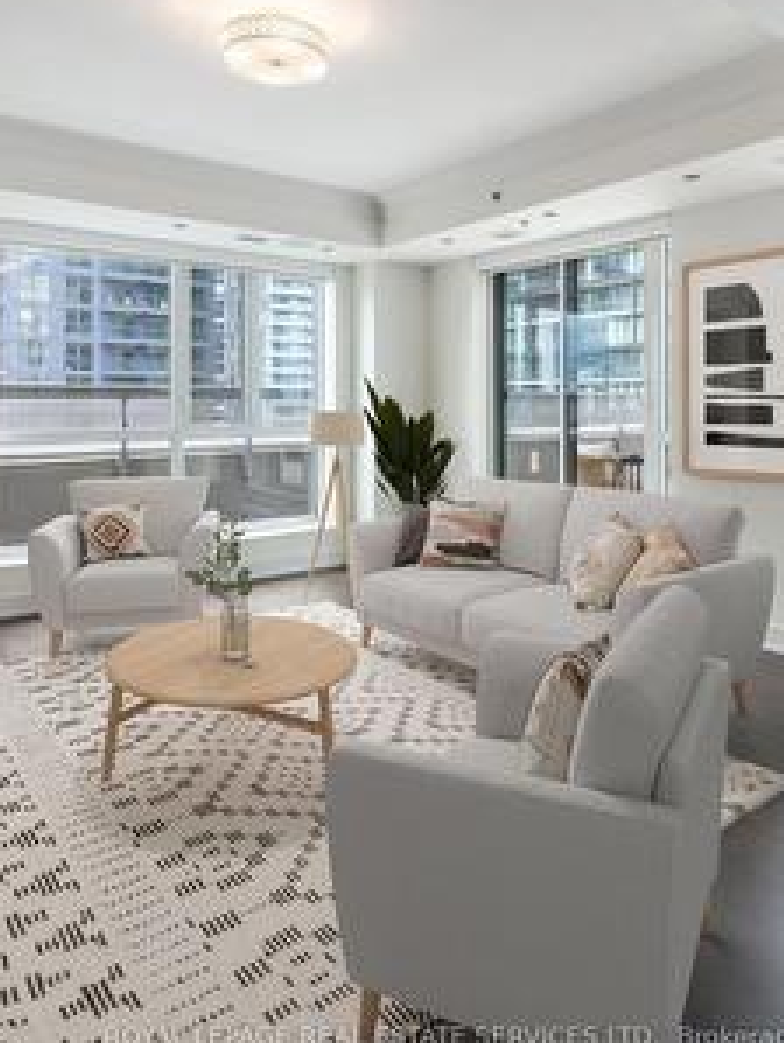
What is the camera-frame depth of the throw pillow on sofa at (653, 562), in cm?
343.8
